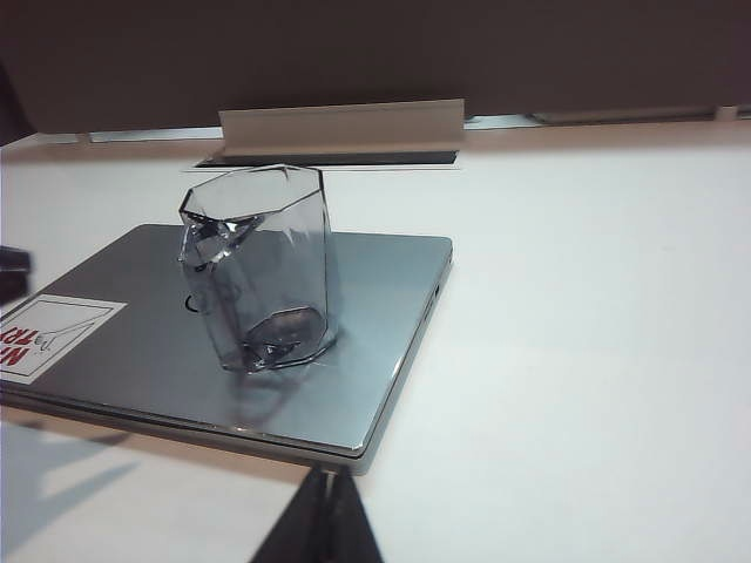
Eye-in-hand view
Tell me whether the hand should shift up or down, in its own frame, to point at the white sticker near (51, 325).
Down.
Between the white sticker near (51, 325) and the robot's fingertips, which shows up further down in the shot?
The robot's fingertips.
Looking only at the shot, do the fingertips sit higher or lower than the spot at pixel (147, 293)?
Lower.
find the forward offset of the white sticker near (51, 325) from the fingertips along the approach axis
Around 9.9 inches.
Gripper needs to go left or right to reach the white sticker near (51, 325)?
Left.
